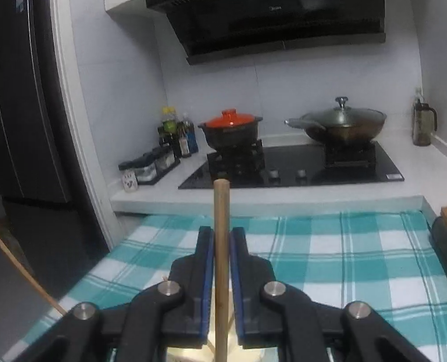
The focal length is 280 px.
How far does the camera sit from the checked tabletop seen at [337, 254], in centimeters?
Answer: About 57.3 centimeters from the camera.
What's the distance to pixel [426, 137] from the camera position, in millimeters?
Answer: Maybe 911 millimeters.
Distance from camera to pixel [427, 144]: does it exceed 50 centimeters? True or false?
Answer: True.
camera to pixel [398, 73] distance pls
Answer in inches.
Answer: It's roughly 38.0 inches from the lens.
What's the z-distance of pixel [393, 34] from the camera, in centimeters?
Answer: Maybe 90.3 centimeters.
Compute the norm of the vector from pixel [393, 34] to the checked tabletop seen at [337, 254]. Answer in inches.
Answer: My estimate is 39.1 inches.
